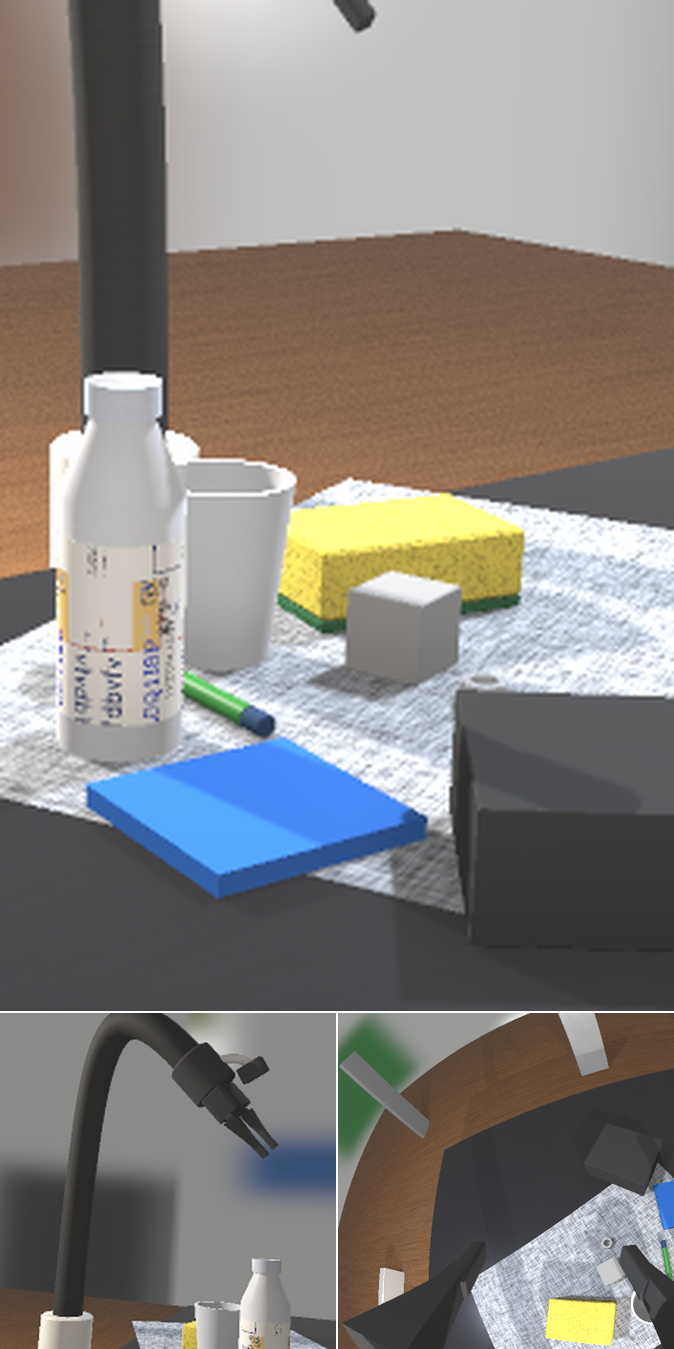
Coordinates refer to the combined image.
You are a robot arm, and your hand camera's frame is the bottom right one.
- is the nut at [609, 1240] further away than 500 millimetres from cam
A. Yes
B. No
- B. No
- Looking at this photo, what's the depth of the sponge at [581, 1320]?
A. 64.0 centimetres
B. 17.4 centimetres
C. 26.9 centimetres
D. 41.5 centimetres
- C. 26.9 centimetres
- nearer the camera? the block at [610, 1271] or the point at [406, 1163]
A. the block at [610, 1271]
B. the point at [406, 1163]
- A. the block at [610, 1271]
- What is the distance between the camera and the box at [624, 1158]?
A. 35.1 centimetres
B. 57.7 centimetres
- A. 35.1 centimetres
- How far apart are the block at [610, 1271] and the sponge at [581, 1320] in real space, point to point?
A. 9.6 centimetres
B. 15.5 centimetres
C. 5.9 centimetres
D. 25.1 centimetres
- A. 9.6 centimetres
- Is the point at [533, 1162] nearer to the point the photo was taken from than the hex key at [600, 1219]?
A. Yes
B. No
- B. No
